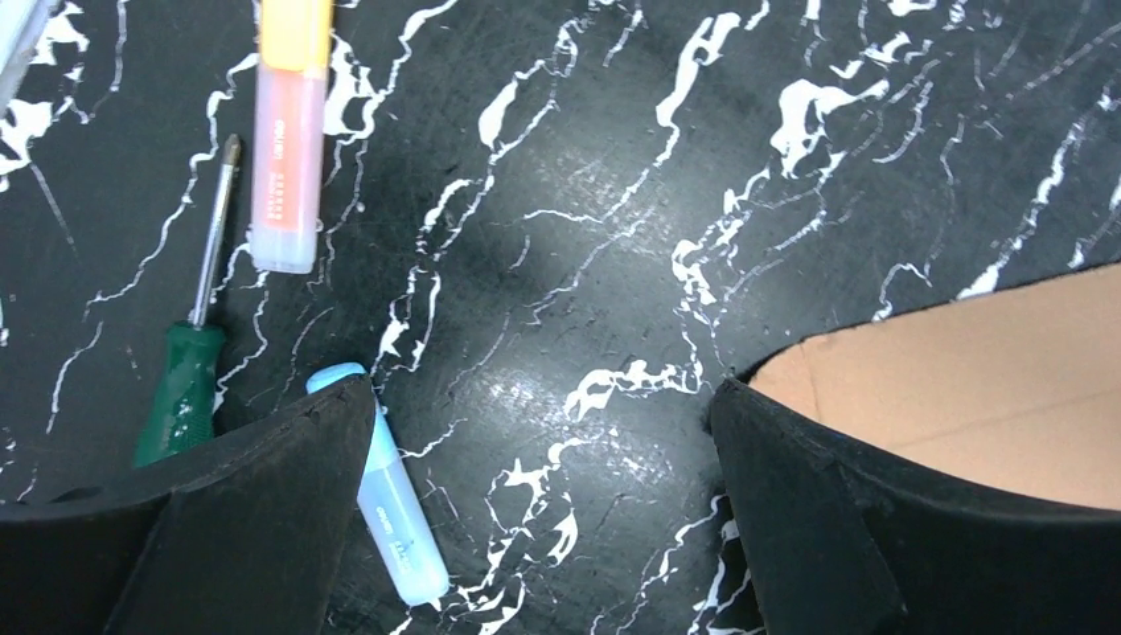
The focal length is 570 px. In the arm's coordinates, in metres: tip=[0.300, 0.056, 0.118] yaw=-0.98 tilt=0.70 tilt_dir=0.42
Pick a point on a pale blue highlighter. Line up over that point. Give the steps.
Pale blue highlighter: at (386, 495)
Spot straight below the gripper: (511, 319)
Gap right in the image: about -0.055 m
Gap up in the image: about -0.071 m
Image right, in the arm's axes = (cos(yaw), sin(yaw)) = (cos(-0.98), sin(-0.98)) = (0.557, -0.830)
Image up, in the arm's axes = (-sin(yaw), cos(yaw)) = (0.830, 0.557)
Move = gap right * image right + gap up * image up = -0.055 * (0.557, -0.830) + (-0.071) * (0.830, 0.557) = (-0.090, 0.006) m
New position = tip + move = (0.300, 0.056) + (-0.090, 0.006) = (0.210, 0.062) m
Distance to move = sqrt((-0.090)^2 + 0.006^2) = 0.090 m
Lined up before moving (within 0.02 m)? 0.090 >= 0.02, so no
